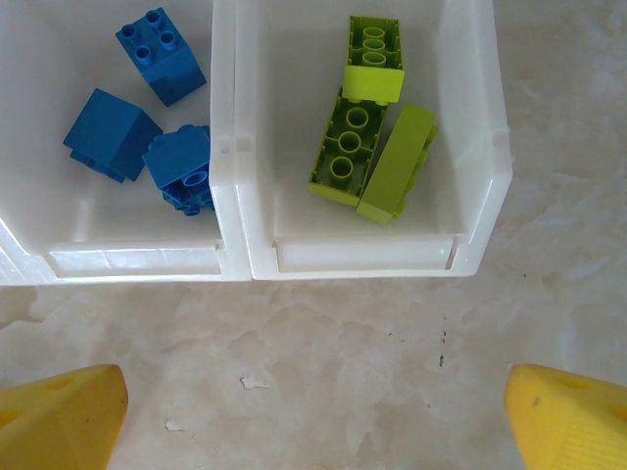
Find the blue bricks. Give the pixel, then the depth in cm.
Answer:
[109, 132], 21.8 cm

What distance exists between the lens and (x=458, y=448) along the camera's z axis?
0.220 meters

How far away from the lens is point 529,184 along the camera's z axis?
24.3cm

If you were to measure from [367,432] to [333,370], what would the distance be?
4.0 cm

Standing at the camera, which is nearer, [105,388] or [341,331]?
[105,388]

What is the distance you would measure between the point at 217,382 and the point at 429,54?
9.66 inches

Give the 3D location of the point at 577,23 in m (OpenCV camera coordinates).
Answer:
(0.179, -0.147, 0.259)

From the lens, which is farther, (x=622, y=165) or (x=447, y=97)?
(x=622, y=165)

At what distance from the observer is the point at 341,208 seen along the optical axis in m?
0.242

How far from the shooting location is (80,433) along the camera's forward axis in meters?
0.077

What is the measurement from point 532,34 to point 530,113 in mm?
57

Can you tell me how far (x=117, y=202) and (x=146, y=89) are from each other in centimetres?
7.9

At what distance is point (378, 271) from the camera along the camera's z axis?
0.671ft

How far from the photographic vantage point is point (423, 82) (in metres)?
0.252

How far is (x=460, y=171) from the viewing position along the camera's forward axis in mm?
198

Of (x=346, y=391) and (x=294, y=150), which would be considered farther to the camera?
(x=294, y=150)

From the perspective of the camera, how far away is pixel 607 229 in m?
0.237

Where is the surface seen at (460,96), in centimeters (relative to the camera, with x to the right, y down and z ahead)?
(7.5, -7.3, 19.5)
